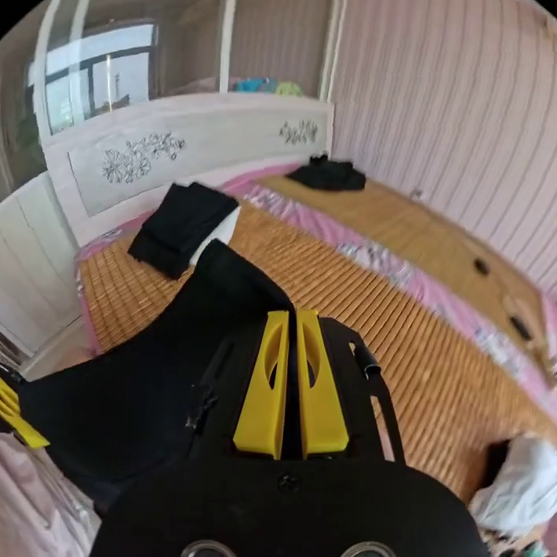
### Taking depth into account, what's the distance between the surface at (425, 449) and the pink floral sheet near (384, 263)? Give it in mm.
654

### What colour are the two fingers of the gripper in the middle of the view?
Bright yellow

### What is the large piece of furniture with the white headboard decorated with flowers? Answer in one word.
Bed

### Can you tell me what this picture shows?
A gripper with yellow fingers is held over a bed covered with a slatted mat, where several dark pieces of clothing or fabric are lying.

